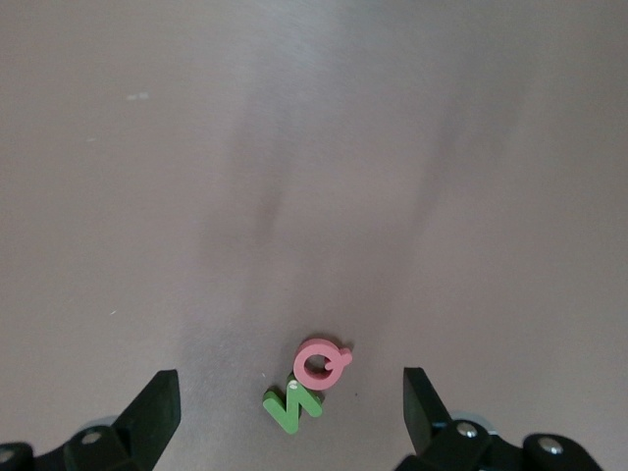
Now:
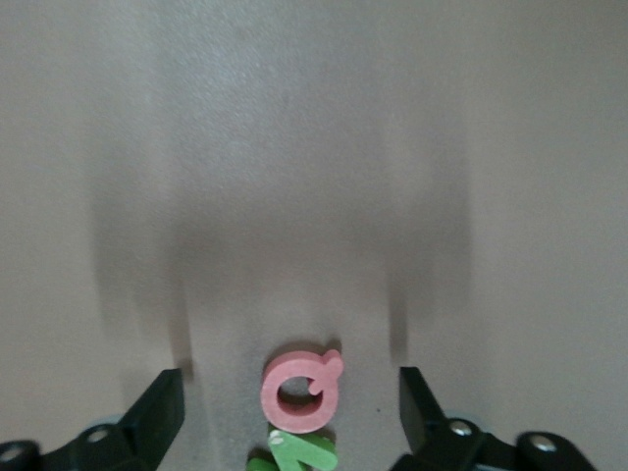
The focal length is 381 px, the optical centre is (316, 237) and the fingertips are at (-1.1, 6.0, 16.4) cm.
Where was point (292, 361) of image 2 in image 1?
[321, 345]
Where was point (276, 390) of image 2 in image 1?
[306, 358]
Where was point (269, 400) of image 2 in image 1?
[299, 362]
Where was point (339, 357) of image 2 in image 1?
[350, 353]
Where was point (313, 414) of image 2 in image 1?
[320, 380]
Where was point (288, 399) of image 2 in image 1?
[308, 366]
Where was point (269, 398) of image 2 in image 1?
[300, 361]
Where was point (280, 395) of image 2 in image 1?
[306, 361]
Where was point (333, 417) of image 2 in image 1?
[330, 387]
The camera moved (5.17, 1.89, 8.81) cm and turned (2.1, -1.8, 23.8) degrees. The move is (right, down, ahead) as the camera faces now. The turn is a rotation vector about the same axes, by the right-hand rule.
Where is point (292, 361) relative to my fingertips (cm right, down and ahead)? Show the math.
Same point in image 1: (321, 345)
Lens distortion: small
Without the rotation = (321, 345) rotated by (-2.1, 1.8, -23.8) degrees = (379, 346)
Parallax in x = 379 − 292 = 87 px
Pixels from centre = 379 − 316 = 63 px
Depth = (focal length × move right − pixels from centre × move ahead) ÷ parallax = (381 × 5.17 − 63 × 8.81) ÷ 87 = (1969.77 − 555.03) ÷ 87 = 1414.74 ÷ 87 = 16.3 cm
Right of the camera = (x − centre x) × depth ÷ focal length = (292 − 316) × 16.3 ÷ 381 = -1.0 cm
Down from the camera = (y − centre y) × depth ÷ focal length = (361 − 237) × 16.3 ÷ 381 = 5.3 cm
Offset = (right, down, depth) − fingertips = (-1.0, 5.3, 16.3) − (-1.1, 6.0, 16.4) = (0.1, -0.7, -0.1) cm
Between the fingers? yes
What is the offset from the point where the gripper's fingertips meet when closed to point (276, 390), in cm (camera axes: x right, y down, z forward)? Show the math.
Same point in image 1: (306, 358)
Lens distortion: small
Without the rotation = (306, 358) rotated by (-2.1, 1.8, -23.8) degrees = (371, 365)
Parallax in x = 371 − 276 = 95 px
Pixels from centre = 371 − 316 = 55 px
Depth = (focal length × move right − pixels from centre × move ahead) ÷ parallax = (381 × 5.17 − 55 × 8.81) ÷ 95 = (1969.77 − 484.55) ÷ 95 = 1485.22 ÷ 95 = 15.6 cm
Right of the camera = (x − centre x) × depth ÷ focal length = (276 − 316) × 15.6 ÷ 381 = -1.6 cm
Down from the camera = (y − centre y) × depth ÷ focal length = (390 − 237) × 15.6 ÷ 381 = 6.3 cm
Offset = (right, down, depth) − fingertips = (-1.6, 6.3, 15.6) − (-1.1, 6.0, 16.4) = (-0.5, 0.3, -0.8) cm
Between the fingers? yes
